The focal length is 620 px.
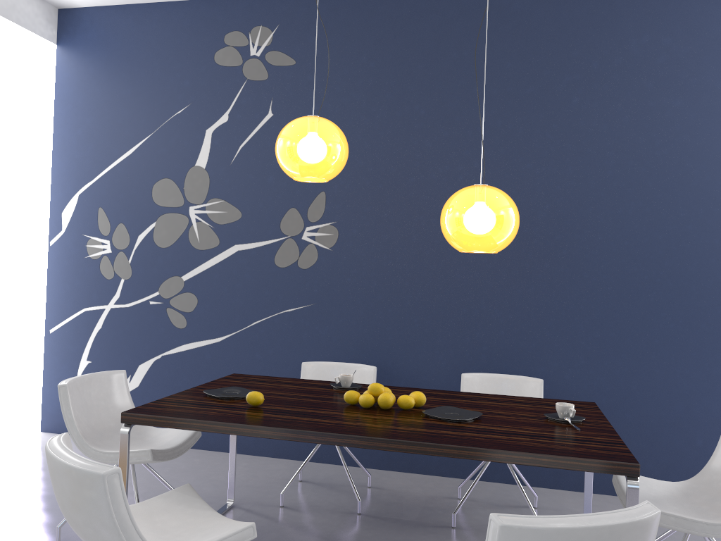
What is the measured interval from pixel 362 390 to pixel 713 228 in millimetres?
2537

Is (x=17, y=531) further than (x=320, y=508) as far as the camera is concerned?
No

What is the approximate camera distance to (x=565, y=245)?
424cm

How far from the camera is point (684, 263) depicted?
4066mm

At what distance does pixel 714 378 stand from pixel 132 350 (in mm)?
4205

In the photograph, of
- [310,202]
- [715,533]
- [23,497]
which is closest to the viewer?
[715,533]

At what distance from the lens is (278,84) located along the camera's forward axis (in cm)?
472

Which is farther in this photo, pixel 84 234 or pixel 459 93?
pixel 84 234

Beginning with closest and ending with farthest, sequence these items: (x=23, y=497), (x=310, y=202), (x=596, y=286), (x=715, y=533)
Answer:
(x=715, y=533), (x=23, y=497), (x=596, y=286), (x=310, y=202)

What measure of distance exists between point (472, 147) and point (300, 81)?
4.56 feet

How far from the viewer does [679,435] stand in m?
4.06

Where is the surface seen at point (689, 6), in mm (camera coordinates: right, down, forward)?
(2152, -1724, 4082)

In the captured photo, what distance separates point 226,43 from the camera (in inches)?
190

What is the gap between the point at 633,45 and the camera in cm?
416

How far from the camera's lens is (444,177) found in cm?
443

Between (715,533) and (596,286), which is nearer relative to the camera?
(715,533)

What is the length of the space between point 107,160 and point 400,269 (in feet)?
8.38

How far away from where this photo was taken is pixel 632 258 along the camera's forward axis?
4139 millimetres

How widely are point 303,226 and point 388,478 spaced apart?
1.90 metres

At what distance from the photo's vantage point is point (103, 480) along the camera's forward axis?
184 cm

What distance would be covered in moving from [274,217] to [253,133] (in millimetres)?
667

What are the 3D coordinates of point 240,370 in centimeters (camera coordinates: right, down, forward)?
(-91, 76, 476)

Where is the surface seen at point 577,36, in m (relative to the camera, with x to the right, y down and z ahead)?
(1.47, -1.58, 4.24)
